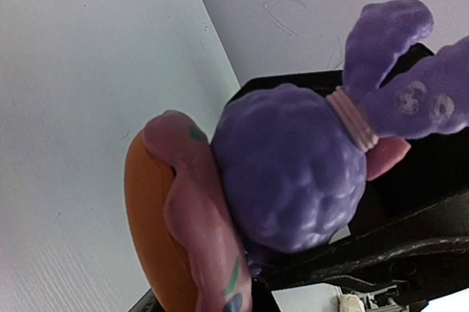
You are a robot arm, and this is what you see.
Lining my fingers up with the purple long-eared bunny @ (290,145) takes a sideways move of 17 mm to the right.
